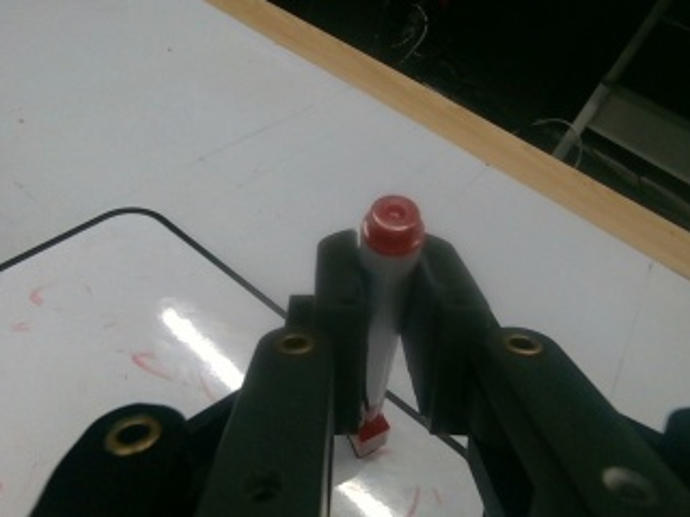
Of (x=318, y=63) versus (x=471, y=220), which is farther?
(x=318, y=63)

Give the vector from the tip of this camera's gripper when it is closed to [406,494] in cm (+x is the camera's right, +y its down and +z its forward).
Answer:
(1.3, 7.6, 5.0)

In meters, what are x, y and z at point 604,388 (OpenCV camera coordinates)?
(0.121, 0.061, 0.218)

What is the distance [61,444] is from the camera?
0.149m

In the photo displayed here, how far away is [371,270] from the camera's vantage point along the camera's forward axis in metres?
0.091

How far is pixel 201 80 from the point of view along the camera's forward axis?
1.054 ft

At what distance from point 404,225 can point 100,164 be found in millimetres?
215

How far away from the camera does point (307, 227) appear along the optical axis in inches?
9.72

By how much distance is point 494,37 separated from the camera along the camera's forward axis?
156.1 cm

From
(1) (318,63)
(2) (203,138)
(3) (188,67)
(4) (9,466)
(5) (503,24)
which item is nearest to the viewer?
(4) (9,466)

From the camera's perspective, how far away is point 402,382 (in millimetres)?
196

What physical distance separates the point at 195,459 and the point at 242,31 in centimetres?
39.6

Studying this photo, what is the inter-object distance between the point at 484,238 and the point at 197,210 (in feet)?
0.527

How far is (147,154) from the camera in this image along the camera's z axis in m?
0.258

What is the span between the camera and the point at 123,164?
249 millimetres

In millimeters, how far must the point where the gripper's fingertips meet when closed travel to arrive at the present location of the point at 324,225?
143

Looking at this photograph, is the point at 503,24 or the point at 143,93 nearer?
the point at 143,93

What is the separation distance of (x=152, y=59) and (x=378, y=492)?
31.3 centimetres

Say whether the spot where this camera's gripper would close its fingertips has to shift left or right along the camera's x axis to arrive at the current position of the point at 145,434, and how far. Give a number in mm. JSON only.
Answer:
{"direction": "left", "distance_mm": 34}

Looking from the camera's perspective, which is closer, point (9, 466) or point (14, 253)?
point (9, 466)

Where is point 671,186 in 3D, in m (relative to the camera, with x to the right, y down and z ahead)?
(0.977, -0.216, 1.397)

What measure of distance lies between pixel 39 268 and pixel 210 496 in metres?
0.184

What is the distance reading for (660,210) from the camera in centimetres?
145.0

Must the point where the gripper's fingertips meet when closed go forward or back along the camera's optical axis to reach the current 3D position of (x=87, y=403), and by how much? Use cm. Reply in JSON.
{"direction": "forward", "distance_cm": 4.7}

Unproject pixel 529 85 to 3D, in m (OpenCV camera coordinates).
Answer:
(0.604, -0.570, 1.534)

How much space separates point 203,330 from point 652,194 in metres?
1.622

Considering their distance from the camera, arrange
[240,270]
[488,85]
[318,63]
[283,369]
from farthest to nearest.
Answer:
[488,85], [318,63], [240,270], [283,369]
